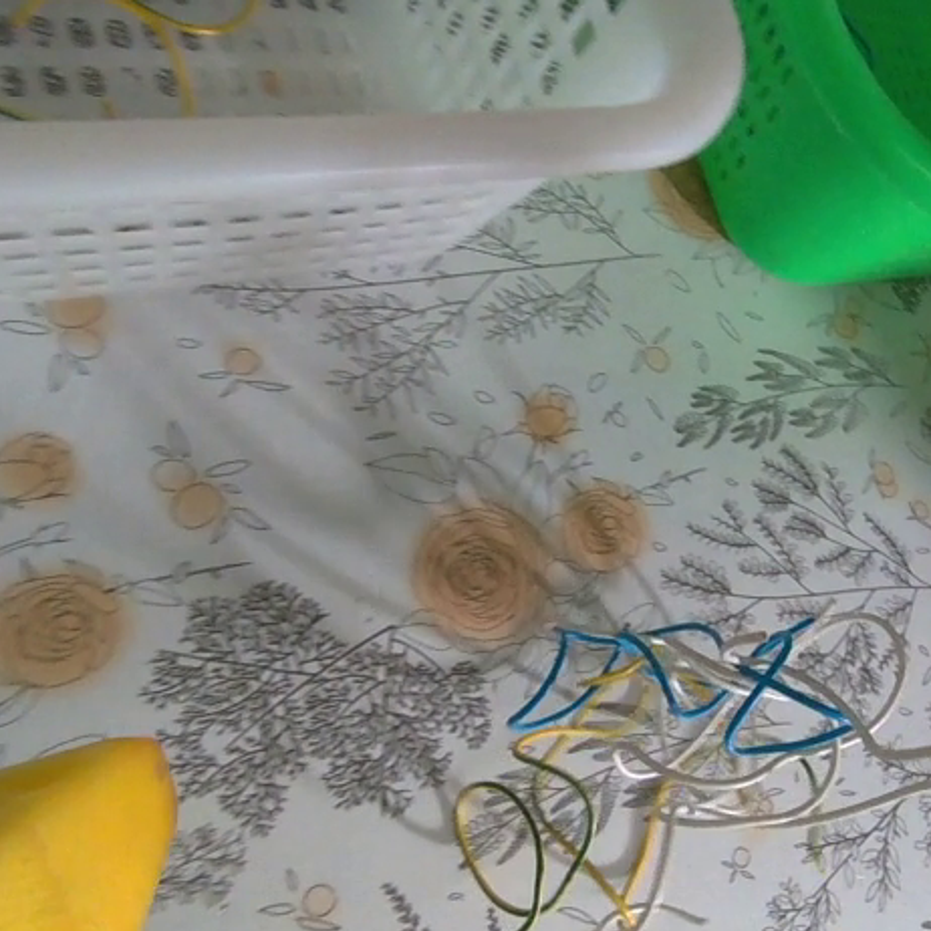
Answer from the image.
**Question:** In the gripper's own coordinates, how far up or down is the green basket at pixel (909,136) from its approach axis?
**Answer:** For the arm to point straight at the green basket at pixel (909,136), its up/down shift in the gripper's own frame is 6.5 cm up.

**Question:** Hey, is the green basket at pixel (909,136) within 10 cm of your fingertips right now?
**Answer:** No

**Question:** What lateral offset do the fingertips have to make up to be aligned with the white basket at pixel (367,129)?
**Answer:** 3.1 cm to the left to line up with the white basket at pixel (367,129).

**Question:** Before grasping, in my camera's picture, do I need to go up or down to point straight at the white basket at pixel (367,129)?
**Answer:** That's a move up.

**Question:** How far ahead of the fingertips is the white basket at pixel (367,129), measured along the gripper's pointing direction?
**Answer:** The white basket at pixel (367,129) is 6.9 cm ahead.

